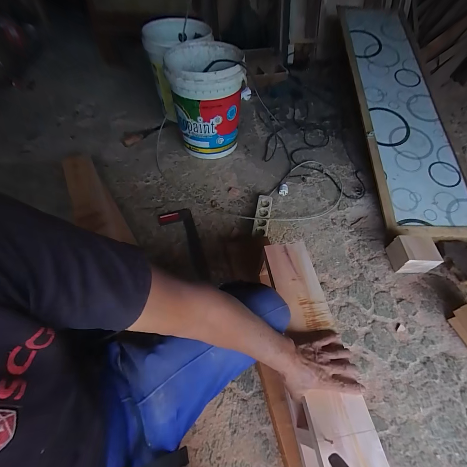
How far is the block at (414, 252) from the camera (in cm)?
84.1
